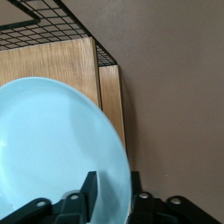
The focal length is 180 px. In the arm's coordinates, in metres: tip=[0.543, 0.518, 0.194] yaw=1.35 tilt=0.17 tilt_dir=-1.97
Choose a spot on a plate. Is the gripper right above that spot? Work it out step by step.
Plate: at (43, 147)
Where the gripper would land: (113, 180)
Gap right in the image: about -0.075 m
Gap up in the image: about 0.025 m
Image right, in the arm's axes = (cos(yaw), sin(yaw)) = (cos(1.35), sin(1.35)) = (0.219, 0.976)
Image up, in the arm's axes = (-sin(yaw), cos(yaw)) = (-0.976, 0.219)
Move = gap right * image right + gap up * image up = -0.075 * (0.219, 0.976) + 0.025 * (-0.976, 0.219) = (-0.041, -0.068) m
Goal = tip + move = (0.543, 0.518) + (-0.041, -0.068) = (0.502, 0.450) m
Length of the move = sqrt((-0.041)^2 + (-0.068)^2) = 0.079 m
Lined up (within 0.02 m)? 0.079 >= 0.02, so no
